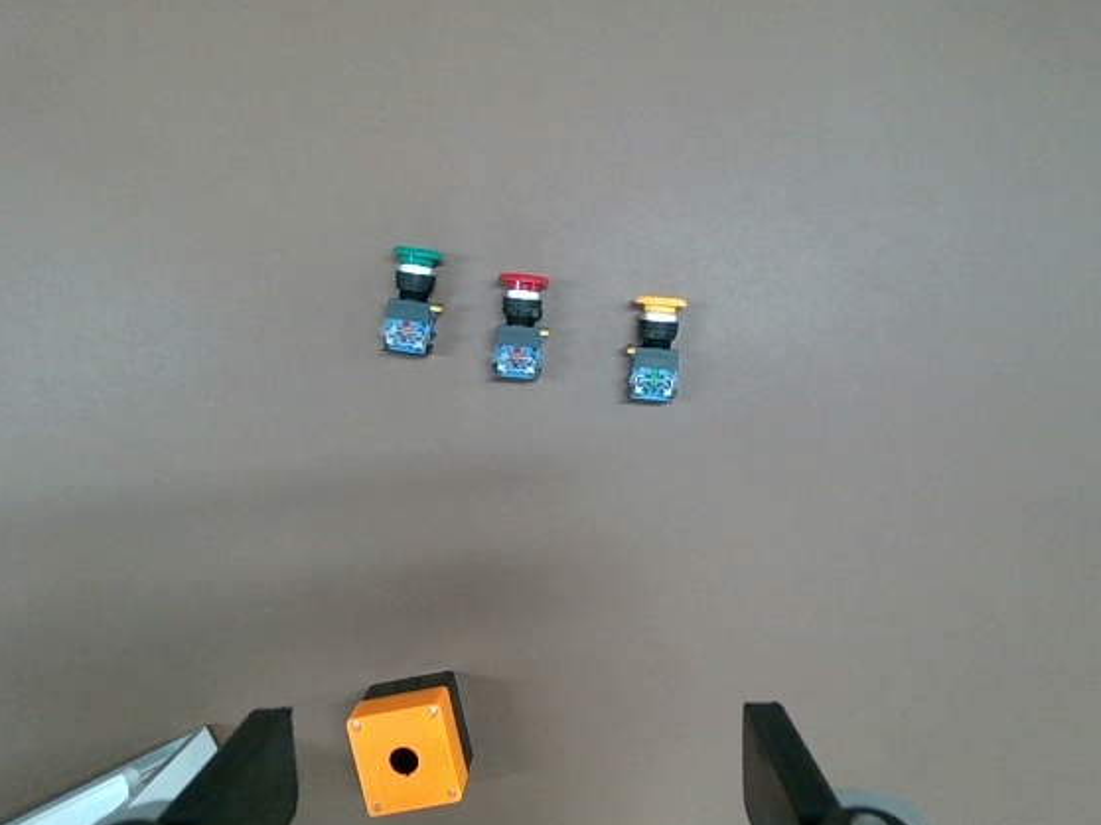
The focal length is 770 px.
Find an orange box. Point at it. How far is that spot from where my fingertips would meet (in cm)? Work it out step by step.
Where the fingertips would meet: at (518, 719), depth ≈ 16.4 cm
Orange box: at (409, 733), depth ≈ 56.3 cm
Forward = object depth - fingertip depth = 56.3 - 16.4 = 39.9 cm
Right of the fingertips ≈ -10.7 cm
Down from the fingertips ≈ 15.6 cm
Distance = √(forward² + right² + down²) = √(39.9² + (-10.7)² + 15.6²) = 44.2 cm
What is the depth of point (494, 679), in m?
0.622
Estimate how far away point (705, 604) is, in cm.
61.2
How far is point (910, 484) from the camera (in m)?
0.597
